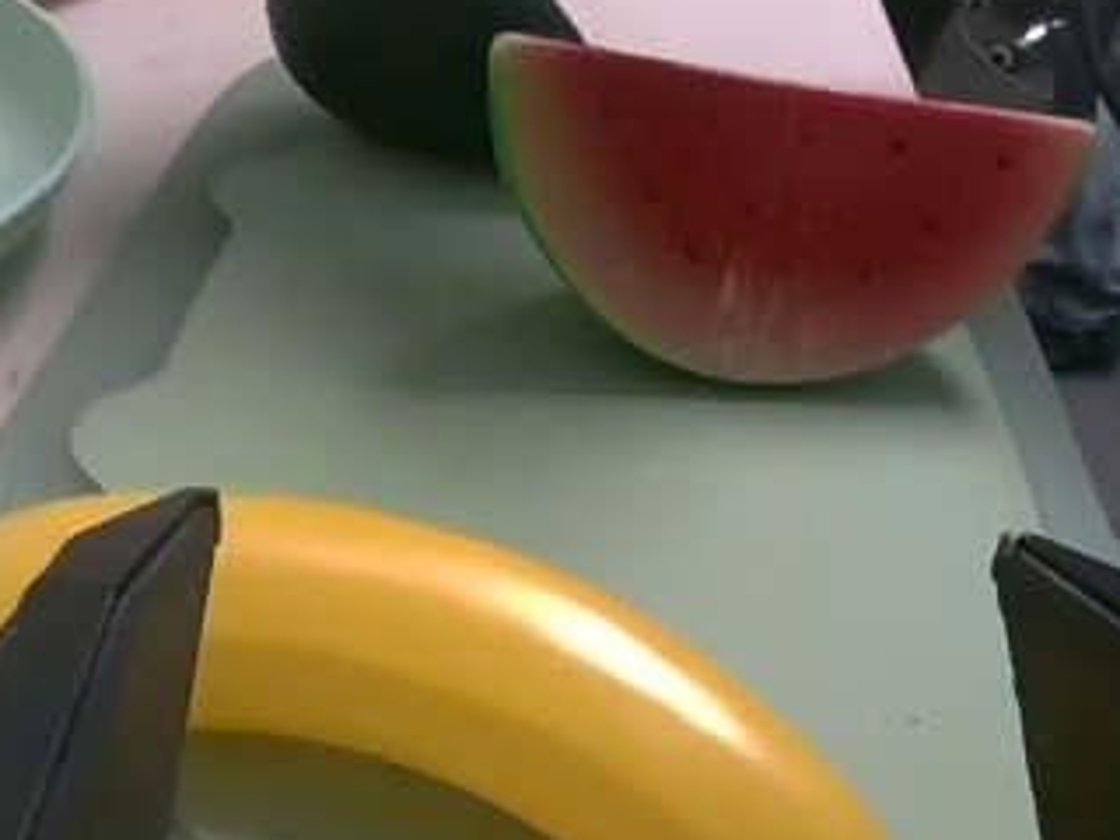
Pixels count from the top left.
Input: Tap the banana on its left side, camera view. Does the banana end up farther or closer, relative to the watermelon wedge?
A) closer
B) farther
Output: A) closer
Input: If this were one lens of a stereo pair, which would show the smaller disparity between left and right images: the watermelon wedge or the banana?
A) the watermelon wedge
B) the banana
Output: A) the watermelon wedge
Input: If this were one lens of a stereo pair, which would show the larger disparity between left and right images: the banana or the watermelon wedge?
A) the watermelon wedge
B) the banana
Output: B) the banana
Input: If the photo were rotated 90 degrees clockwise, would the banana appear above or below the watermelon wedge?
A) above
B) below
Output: A) above
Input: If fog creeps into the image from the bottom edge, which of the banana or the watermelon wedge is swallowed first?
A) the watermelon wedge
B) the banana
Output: B) the banana
